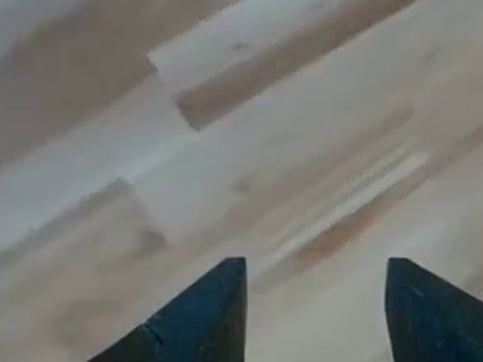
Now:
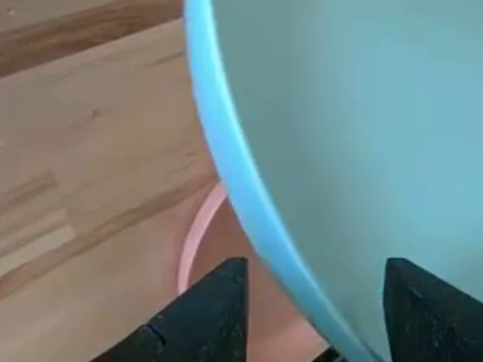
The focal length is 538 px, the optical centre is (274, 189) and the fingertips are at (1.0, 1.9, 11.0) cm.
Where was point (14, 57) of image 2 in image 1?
[376, 8]
